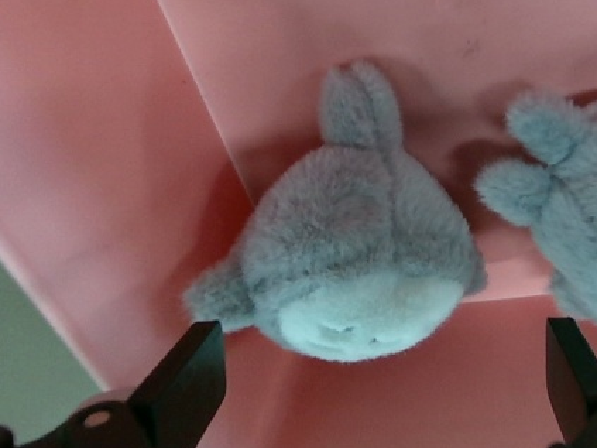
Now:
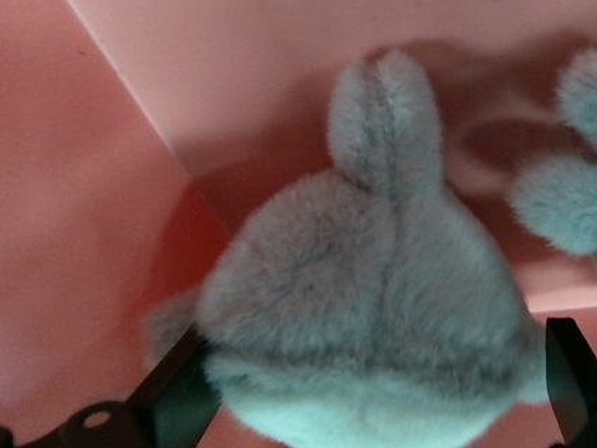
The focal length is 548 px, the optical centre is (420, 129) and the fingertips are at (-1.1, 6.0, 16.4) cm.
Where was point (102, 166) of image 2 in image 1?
[184, 160]
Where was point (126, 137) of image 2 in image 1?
[200, 141]
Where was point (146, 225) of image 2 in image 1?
[206, 208]
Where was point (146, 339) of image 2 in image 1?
[190, 307]
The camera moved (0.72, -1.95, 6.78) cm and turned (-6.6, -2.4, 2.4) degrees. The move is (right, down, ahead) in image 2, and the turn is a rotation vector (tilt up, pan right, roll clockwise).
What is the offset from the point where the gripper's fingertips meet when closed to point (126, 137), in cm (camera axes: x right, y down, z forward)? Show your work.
In image 1: (200, 141)
Lens distortion: small
Corrected for the turn = (200, 141) rotated by (6.6, 2.4, -2.4) degrees = (225, 87)
Parallax in x = 225 - 126 = 99 px
Pixels from centre = 225 - 420 = -195 px
Depth = (focal length * move right - pixels from centre * move ahead) / parallax = (548 * 0.72 - (-195) * 6.78) / 99 = (394.56 - (-1322.1)) / 99 = 1716.66 / 99 = 17.3 cm
Right of the camera = (x - centre x) * depth / focal length = (126 - 420) * 17.3 / 548 = -9.3 cm
Down from the camera = (y - centre y) * depth / focal length = (137 - 129) * 17.3 / 548 = 0.3 cm
Offset = (right, down, depth) - fingertips = (-9.3, 0.3, 17.3) - (-1.1, 6.0, 16.4) = (-8.2, -5.7, 0.9) cm
Between the fingers? no
